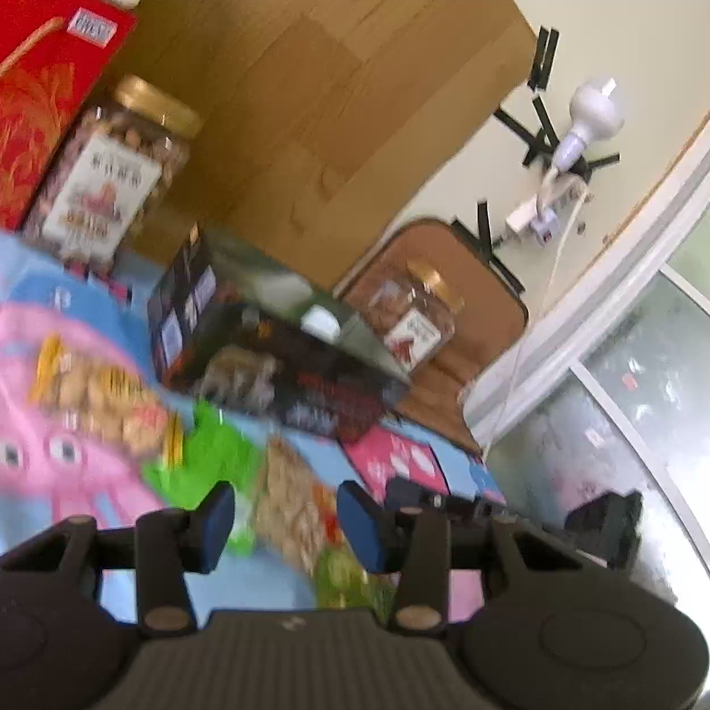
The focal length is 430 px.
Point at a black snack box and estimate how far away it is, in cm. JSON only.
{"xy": [226, 309], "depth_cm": 24.4}
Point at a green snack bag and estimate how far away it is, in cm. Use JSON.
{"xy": [216, 451], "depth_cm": 23.4}
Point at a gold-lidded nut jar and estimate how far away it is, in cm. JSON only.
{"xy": [125, 150], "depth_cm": 25.4}
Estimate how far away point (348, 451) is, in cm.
38.0
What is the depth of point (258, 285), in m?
0.33
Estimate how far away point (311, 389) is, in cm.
31.5
